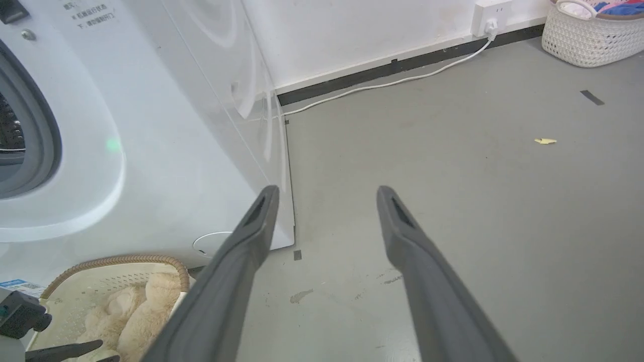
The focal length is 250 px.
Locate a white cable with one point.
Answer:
[402,81]

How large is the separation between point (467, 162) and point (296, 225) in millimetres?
417

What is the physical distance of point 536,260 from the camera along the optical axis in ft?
1.332

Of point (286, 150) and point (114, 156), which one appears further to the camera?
point (286, 150)

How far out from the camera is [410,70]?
2.618 feet

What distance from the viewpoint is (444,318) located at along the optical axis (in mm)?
61

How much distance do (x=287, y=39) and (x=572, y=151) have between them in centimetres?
75.4

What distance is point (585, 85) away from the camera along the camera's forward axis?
611mm

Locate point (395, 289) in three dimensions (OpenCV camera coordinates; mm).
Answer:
(135, 196, 432)

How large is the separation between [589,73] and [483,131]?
0.387 m

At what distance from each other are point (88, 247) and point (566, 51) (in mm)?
1216

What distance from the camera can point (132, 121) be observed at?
236mm

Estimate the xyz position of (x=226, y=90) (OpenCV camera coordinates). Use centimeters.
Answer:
(-12.5, -12.0, 33.1)

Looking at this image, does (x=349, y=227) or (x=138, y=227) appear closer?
(x=138, y=227)

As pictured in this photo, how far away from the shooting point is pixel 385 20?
27.25 inches

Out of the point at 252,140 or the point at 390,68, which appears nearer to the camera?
the point at 252,140

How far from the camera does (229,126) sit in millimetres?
308

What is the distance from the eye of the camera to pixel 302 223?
1.830 ft
